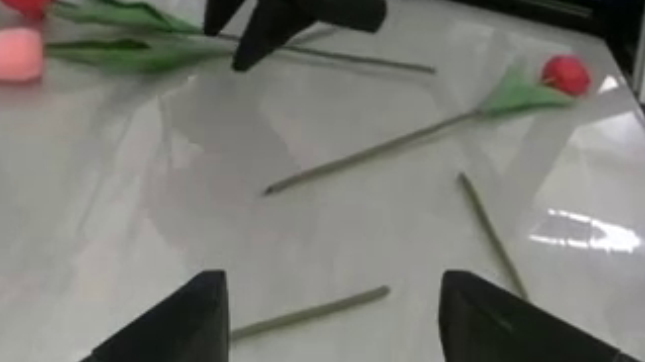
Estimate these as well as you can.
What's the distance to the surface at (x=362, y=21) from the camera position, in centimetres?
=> about 38.0 cm
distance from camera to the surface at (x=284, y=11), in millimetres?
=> about 412 mm
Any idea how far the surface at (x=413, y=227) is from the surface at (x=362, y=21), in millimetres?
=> about 122 mm
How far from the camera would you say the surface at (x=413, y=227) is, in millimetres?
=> about 383 mm
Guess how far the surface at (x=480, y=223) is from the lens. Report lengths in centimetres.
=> about 40.0 cm
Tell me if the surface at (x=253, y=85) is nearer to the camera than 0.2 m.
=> nope
